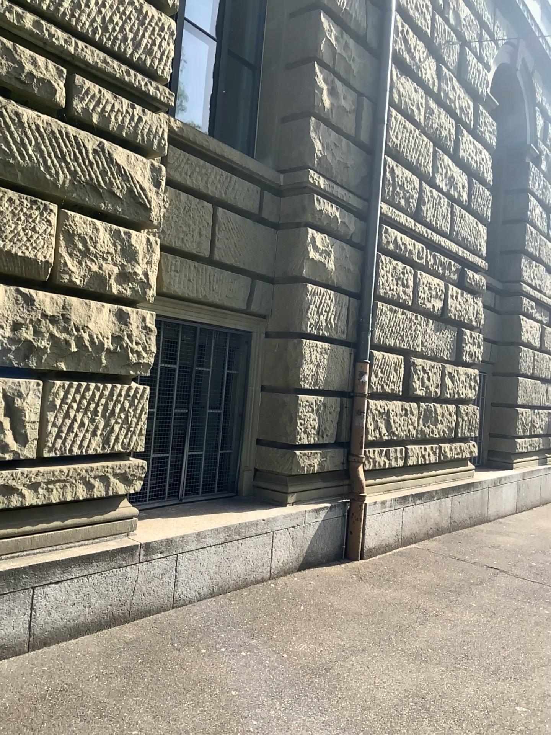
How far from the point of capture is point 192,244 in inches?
195

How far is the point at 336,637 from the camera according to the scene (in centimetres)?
392

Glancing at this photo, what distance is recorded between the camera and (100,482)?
12.7 ft

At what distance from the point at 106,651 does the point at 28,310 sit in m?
1.95

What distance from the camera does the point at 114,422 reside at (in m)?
3.94

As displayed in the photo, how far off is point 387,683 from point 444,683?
351mm

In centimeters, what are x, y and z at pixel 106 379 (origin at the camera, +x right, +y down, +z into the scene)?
(-106, 12, 388)

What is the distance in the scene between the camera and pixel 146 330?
13.5 feet

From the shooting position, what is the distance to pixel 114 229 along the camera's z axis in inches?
153

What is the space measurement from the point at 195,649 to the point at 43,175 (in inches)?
112

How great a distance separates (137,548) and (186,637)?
0.62 metres

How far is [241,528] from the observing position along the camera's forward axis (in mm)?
4754

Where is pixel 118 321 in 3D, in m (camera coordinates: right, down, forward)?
(-1.00, -0.24, 3.93)

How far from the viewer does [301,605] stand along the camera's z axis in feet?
14.5

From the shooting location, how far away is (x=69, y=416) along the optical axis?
145 inches

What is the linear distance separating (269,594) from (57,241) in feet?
9.66

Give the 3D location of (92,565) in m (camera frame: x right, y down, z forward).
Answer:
(-1.09, 1.23, 3.66)
